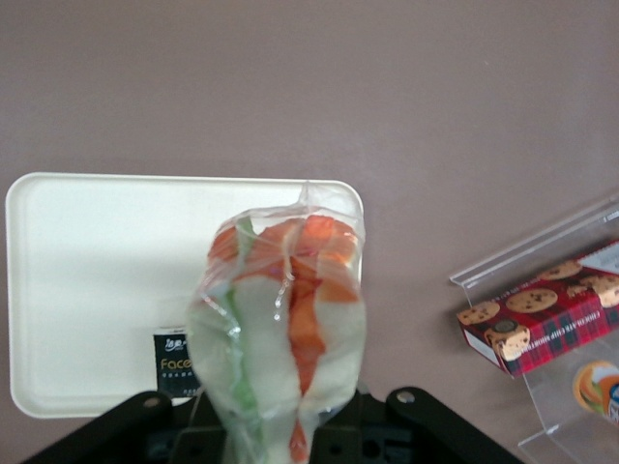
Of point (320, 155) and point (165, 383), point (320, 155) is lower.
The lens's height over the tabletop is 43.1 cm.
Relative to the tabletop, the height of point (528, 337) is 11.2 cm.
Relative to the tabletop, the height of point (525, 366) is 11.1 cm.
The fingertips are 27.9 cm off the tabletop.
